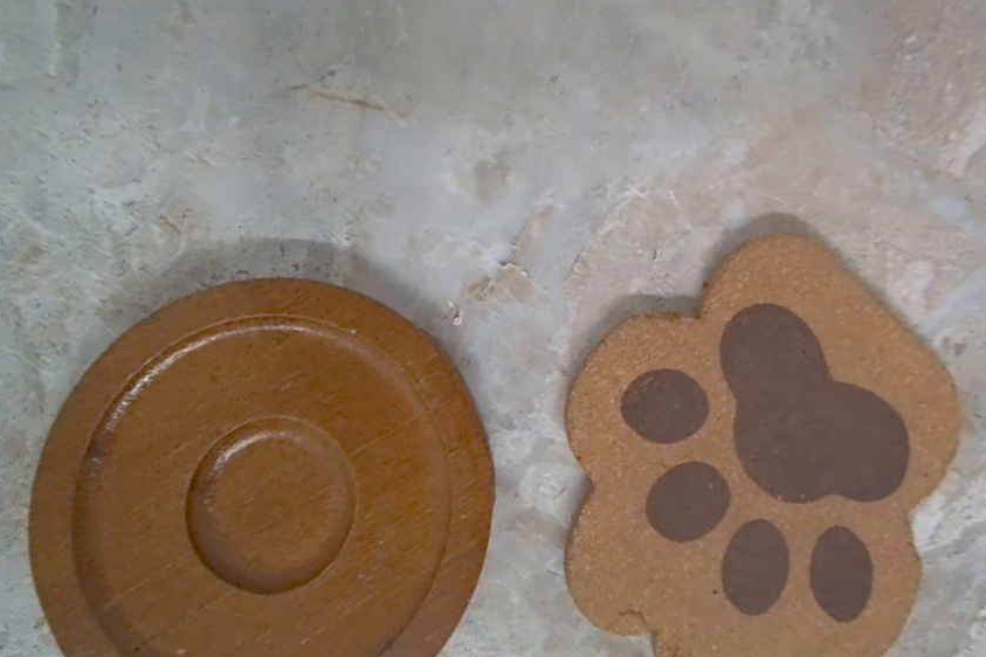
the paw-print coaster seen at (767, 415) aperture needed: 120 mm
the dark brown disc coaster seen at (261, 492) depth (from camera): 202 mm
